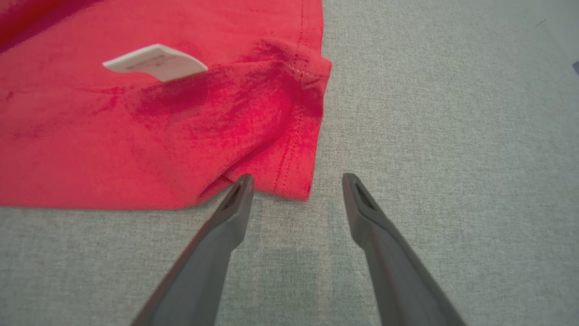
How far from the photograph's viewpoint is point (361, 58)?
186mm

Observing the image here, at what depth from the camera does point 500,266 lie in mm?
148

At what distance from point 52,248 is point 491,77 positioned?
35.7 centimetres

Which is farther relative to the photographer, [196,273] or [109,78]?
[109,78]

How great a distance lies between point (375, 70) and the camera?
18.4cm

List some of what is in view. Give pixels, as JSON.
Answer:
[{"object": "small white label", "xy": [154, 64]}]

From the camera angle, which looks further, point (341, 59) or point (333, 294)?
point (341, 59)

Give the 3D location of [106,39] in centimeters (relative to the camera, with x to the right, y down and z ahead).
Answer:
(-13.5, -9.1, 15.9)

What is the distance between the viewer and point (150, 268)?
12.3 centimetres

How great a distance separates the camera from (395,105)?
0.17 meters

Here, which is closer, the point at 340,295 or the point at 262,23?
the point at 340,295

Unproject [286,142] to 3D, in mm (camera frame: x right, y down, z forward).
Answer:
(-2, -13, 145)

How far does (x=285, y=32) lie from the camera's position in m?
0.18

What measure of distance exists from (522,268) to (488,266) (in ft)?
0.10

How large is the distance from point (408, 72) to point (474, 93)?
6.3 cm

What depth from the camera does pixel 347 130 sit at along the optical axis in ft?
0.53

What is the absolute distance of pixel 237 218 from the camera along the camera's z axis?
8.4 centimetres

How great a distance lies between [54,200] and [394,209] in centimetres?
20.8
